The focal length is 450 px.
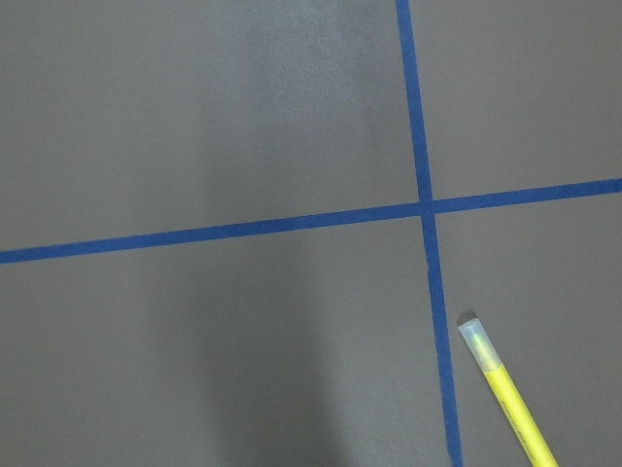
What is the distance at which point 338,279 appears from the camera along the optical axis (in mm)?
331

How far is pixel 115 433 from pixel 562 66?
0.428m

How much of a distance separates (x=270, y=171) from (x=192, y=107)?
0.251ft

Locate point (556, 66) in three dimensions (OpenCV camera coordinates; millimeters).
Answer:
(178, -120, 325)

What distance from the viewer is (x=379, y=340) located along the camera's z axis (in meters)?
0.329

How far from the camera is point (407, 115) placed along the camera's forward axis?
330 mm

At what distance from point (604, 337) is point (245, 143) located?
0.297 metres

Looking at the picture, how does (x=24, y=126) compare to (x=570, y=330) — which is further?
(x=24, y=126)

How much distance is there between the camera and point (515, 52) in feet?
1.072

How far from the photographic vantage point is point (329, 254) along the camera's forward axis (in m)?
0.332

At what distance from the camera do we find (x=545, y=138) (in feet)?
1.066

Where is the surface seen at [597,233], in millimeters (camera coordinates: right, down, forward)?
(206, 2, 322)

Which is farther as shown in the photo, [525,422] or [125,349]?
[125,349]

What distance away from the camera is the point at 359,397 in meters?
0.329

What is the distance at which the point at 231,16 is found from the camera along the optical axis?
1.107 feet

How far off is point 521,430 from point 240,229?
0.812 feet
